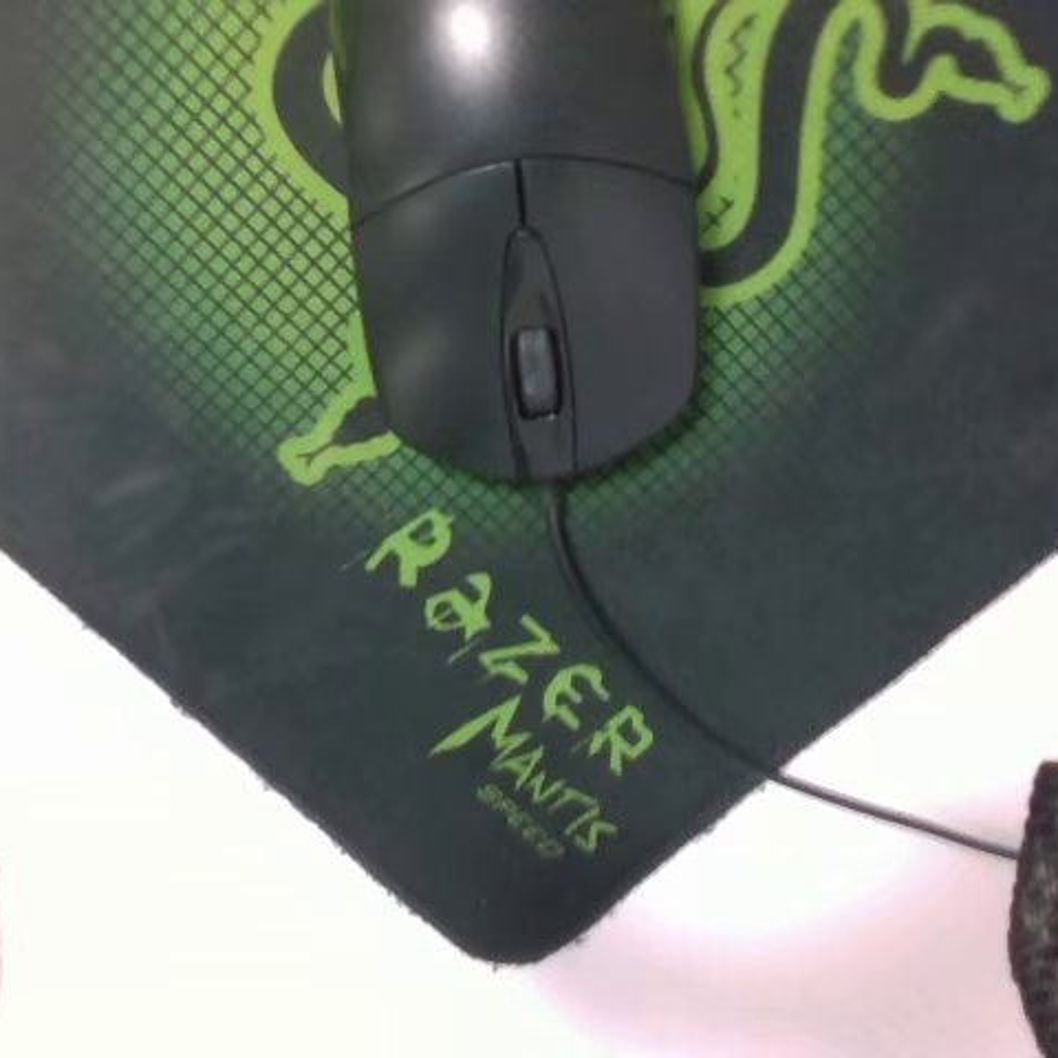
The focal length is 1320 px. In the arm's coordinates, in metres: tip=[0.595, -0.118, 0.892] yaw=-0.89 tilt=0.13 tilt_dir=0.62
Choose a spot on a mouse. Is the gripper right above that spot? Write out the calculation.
Mouse: pixel (523, 199)
Spot straight below the gripper: (462, 494)
Offset right in the picture ≈ 0.009 m
Offset up in the picture ≈ 0.057 m
Picture right, in the arm's axes = (cos(yaw), sin(yaw)) = (cos(-0.89), sin(-0.89)) = (0.629, -0.777)
Picture up, in the arm's axes = (-sin(yaw), cos(yaw)) = (0.777, 0.629)
Move = offset right × picture right + offset up × picture up = 0.009 × (0.629, -0.777) + 0.057 × (0.777, 0.629) = (0.050, 0.029) m
Goal = tip + move = (0.595, -0.118) + (0.050, 0.029) = (0.645, -0.089) m
Distance to move = √(0.050² + 0.029²) = 0.058 m
Lined up (within 0.02 m)? 0.058 ≥ 0.02, so no
